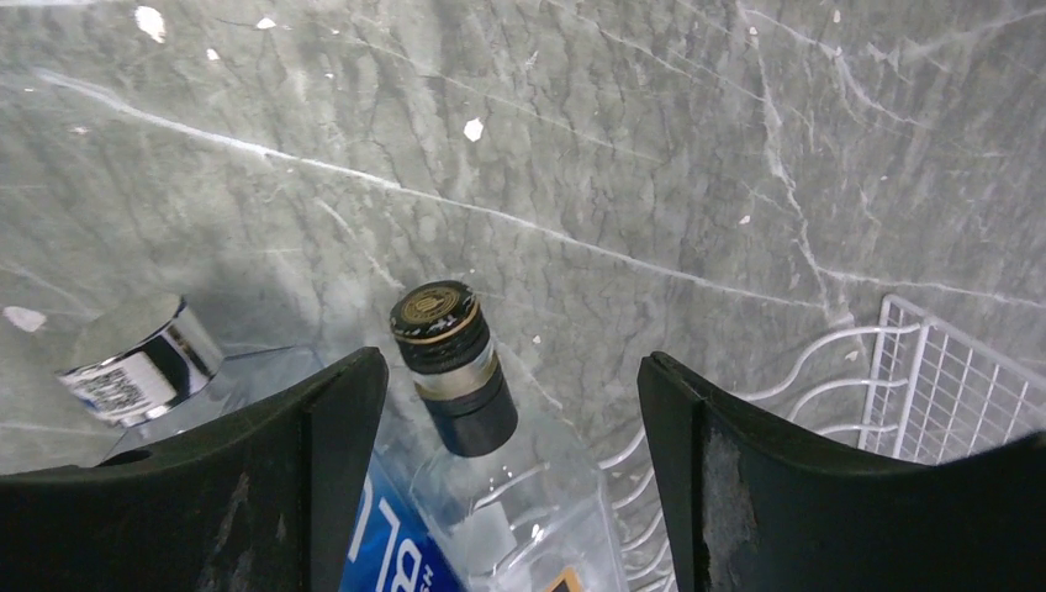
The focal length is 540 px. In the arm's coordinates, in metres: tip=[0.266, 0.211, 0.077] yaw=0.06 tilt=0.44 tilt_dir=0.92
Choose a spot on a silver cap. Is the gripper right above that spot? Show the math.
Silver cap: pixel (138, 357)
Going straight down, the gripper lands at: (465, 250)
Gap right in the picture ≈ -0.095 m
Gap up in the picture ≈ 0.010 m, ignoring height (the point only appears below the landing spot because of the viewpoint)
Picture right, in the arm's axes = (cos(yaw), sin(yaw)) = (cos(0.06), sin(0.06)) = (0.998, 0.060)
Picture up, in the arm's axes = (-sin(yaw), cos(yaw)) = (-0.060, 0.998)
Move = gap right · picture right + gap up · picture up = -0.095 · (0.998, 0.060) + 0.010 · (-0.060, 0.998) = (-0.095, 0.004) m
New position = tip + move = (0.266, 0.211) + (-0.095, 0.004) = (0.171, 0.215) m
Length of the move = √((-0.095)² + 0.004²) = 0.095 m
Lined up (within 0.02 m)? 0.095 ≥ 0.02, so no
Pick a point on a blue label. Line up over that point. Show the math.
Blue label: pixel (394, 559)
Going straight down, the gripper lands at: (465, 250)
Gap right in the picture ≈ -0.046 m
Gap up in the picture ≈ -0.107 m
Picture right, in the arm's axes = (cos(yaw), sin(yaw)) = (cos(0.06), sin(0.06)) = (0.998, 0.060)
Picture up, in the arm's axes = (-sin(yaw), cos(yaw)) = (-0.060, 0.998)
Move = gap right · picture right + gap up · picture up = -0.046 · (0.998, 0.060) + (-0.107) · (-0.060, 0.998) = (-0.039, -0.110) m
New position = tip + move = (0.266, 0.211) + (-0.039, -0.110) = (0.227, 0.101) m
Length of the move = √((-0.039)² + (-0.110)²) = 0.117 m
Lined up before the move (within 0.02 m)? 0.117 ≥ 0.02, so no
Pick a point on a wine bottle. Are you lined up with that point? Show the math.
Wine bottle: pixel (495, 482)
Going straight down, the gripper lands at: (465, 250)
Gap right in the picture ≈ -0.005 m, ignoring height (the point only appears right of the landing spot because of the viewpoint)
Gap up in the picture ≈ -0.064 m
Picture right, in the arm's axes = (cos(yaw), sin(yaw)) = (cos(0.06), sin(0.06)) = (0.998, 0.060)
Picture up, in the arm's axes = (-sin(yaw), cos(yaw)) = (-0.060, 0.998)
Move = gap right · picture right + gap up · picture up = -0.005 · (0.998, 0.060) + (-0.064) · (-0.060, 0.998) = (-0.001, -0.064) m
New position = tip + move = (0.266, 0.211) + (-0.001, -0.064) = (0.265, 0.147) m
Length of the move = √((-0.001)² + (-0.064)²) = 0.064 m
Lined up (within 0.02 m)? 0.064 ≥ 0.02, so no
